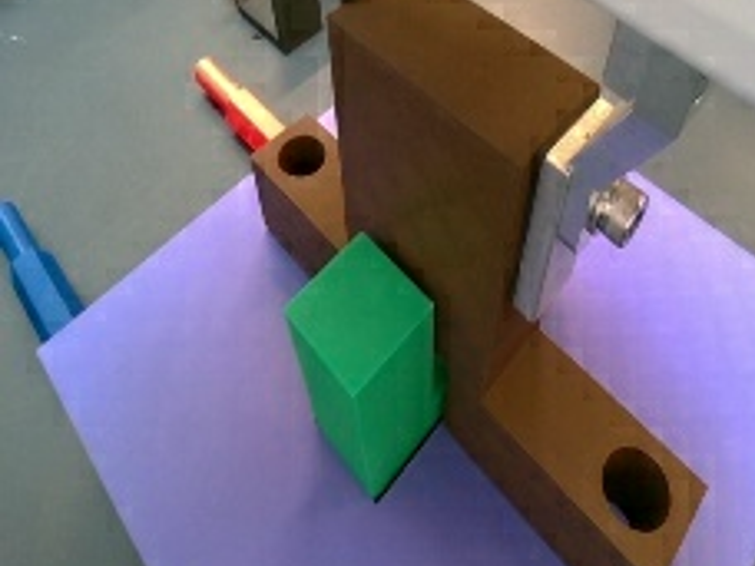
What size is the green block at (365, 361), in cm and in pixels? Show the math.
Actual size ~ 6.2 cm
Edges: (300, 292), (430, 430)
Size in the image = sqrt((430 - 300)**2 + (430 - 292)**2) = 190 px
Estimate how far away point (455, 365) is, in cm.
16.7
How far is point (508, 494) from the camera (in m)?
0.172
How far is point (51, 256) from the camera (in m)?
0.281
